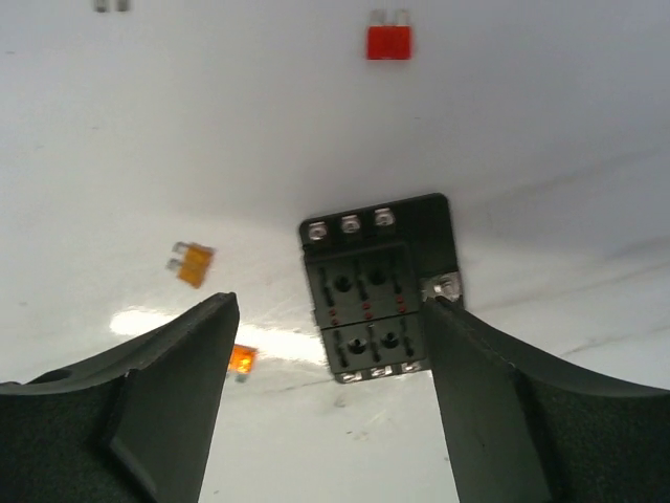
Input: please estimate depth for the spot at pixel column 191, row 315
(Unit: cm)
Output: 11.7 centimetres
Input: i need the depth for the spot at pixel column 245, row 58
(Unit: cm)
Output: 17.8 centimetres
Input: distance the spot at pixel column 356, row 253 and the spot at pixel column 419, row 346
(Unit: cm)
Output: 5.1 centimetres
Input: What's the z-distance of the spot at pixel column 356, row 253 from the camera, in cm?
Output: 17.7 centimetres
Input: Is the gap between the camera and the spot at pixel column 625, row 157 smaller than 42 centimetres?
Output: yes
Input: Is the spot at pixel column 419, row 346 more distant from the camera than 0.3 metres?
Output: no
